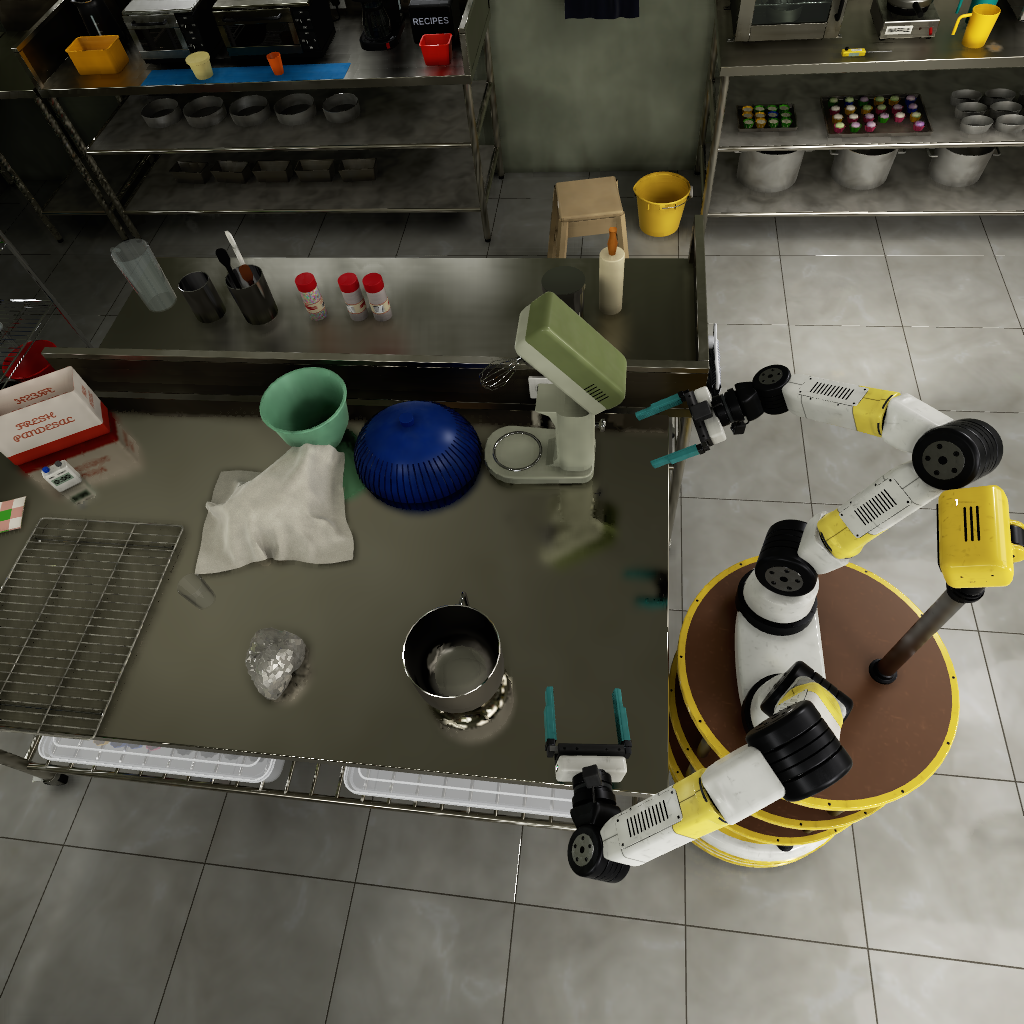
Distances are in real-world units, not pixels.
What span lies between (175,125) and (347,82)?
1.17m

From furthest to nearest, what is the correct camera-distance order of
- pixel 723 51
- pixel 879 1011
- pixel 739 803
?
pixel 723 51 → pixel 879 1011 → pixel 739 803

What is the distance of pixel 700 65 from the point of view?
3599mm

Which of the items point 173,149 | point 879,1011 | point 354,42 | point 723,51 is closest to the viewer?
point 879,1011

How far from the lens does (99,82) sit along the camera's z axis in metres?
3.41

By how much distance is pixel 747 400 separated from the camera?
54.55 inches

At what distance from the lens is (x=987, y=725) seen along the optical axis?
90.48 inches

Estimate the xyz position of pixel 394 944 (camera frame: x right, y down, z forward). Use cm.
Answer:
(-34.9, 128.3, 211.3)

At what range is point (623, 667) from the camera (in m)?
1.58

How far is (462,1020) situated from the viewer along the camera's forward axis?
199.8 cm

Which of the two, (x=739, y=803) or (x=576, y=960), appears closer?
(x=739, y=803)

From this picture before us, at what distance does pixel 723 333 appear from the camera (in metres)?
3.35

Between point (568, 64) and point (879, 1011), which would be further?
point (568, 64)

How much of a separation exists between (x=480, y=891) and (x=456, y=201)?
3.23m

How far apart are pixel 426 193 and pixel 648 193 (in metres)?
1.19

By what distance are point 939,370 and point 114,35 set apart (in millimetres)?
4144

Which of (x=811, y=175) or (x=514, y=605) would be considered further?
(x=811, y=175)

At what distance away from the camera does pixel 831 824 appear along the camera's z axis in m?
1.58

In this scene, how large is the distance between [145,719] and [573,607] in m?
1.01

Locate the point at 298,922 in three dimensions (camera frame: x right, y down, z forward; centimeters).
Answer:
(-65.0, 124.9, 216.7)

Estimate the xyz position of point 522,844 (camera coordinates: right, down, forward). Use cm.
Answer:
(3.3, 104.1, 222.9)

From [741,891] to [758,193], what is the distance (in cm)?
317.1

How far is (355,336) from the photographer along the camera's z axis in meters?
2.27
